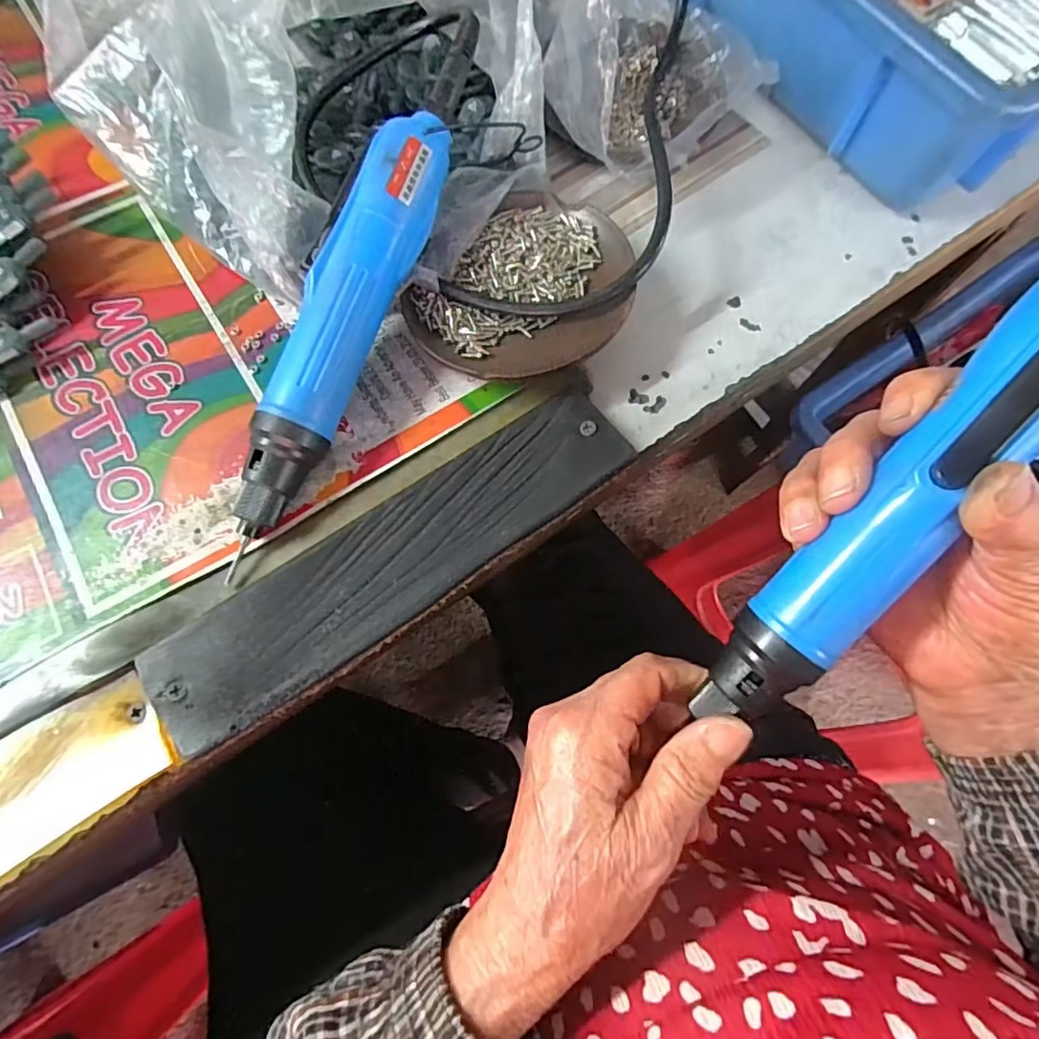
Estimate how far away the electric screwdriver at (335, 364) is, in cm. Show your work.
Edge pixels: (444, 122), (229, 579)
Real size across the line of sight ≈ 23.2 cm
Size in the image = sqrt((444 - 229)^2 + (579 - 122)^2) = 505 px
Focal length ≈ 570 px
Distance from the camera = focal length * real size / size in the image = 570 * 23.2 / 505 = 26.2 cm
